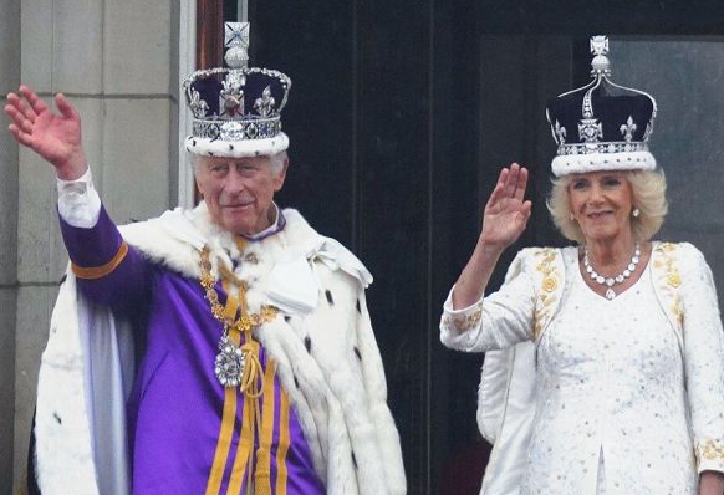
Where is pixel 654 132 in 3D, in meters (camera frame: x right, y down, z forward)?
(1.16, -0.46, 18.27)

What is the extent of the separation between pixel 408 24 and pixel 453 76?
2.98 feet

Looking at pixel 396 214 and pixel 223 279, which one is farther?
pixel 396 214

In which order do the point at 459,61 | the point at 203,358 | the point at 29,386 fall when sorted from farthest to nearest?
the point at 459,61 → the point at 29,386 → the point at 203,358

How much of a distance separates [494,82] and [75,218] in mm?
6738

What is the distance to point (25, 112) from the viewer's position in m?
11.7

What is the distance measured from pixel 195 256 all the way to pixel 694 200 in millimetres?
6242

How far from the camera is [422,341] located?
1731cm

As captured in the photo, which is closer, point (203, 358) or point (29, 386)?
point (203, 358)

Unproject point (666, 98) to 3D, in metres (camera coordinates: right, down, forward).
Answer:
(1.21, -0.59, 18.28)

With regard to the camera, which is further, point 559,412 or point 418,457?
point 418,457

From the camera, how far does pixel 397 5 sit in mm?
17156

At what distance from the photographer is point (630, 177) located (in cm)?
1240

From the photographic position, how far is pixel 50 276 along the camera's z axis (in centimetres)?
1517

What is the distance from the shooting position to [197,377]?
12.1m

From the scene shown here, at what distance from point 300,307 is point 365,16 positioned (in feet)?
16.0

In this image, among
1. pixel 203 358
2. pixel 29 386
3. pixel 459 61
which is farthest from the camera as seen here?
pixel 459 61

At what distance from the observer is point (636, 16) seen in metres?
18.1

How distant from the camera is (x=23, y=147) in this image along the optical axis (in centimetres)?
1523

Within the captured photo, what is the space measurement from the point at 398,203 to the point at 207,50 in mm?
1927

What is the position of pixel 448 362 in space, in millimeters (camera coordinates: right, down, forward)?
(341, 453, 18109)

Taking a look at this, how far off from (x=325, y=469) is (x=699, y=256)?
116 centimetres

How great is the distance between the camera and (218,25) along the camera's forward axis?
51.0 feet
